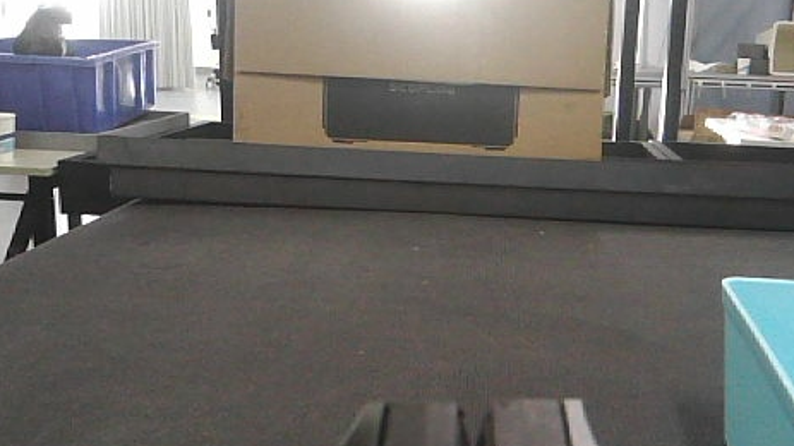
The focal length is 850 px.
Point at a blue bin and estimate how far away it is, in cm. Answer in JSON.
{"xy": [93, 90], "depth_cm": 184.4}
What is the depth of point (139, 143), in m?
1.010
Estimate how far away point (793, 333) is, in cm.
47.3
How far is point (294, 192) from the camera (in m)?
1.003
